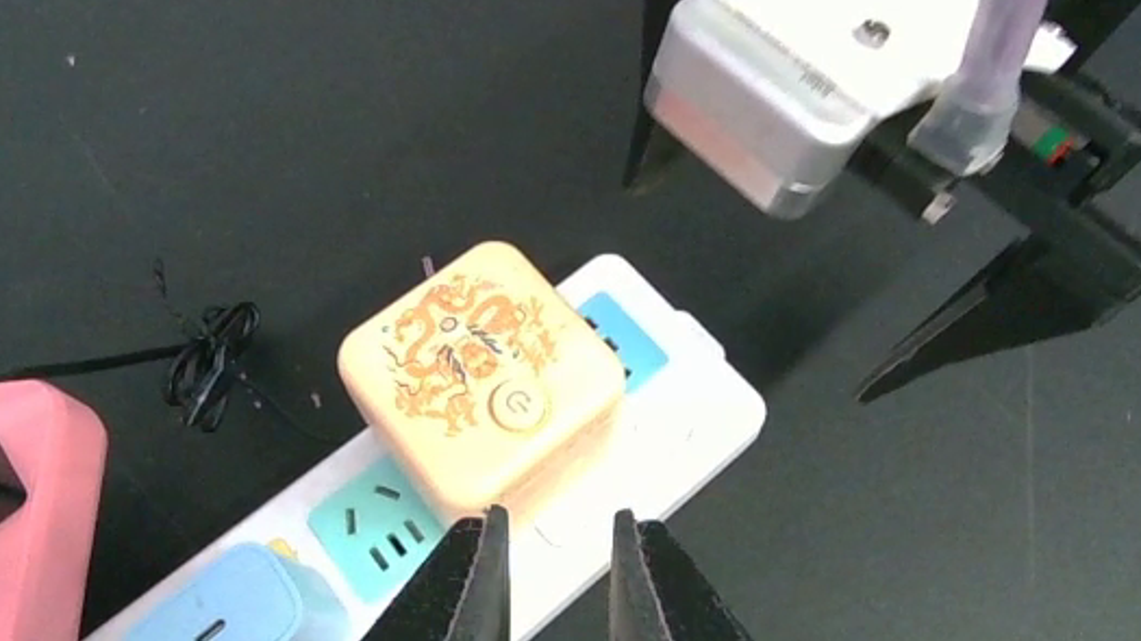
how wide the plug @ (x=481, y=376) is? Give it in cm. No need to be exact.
Around 6 centimetres, I'd say.
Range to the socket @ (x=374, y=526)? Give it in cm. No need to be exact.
The depth is 25 centimetres.
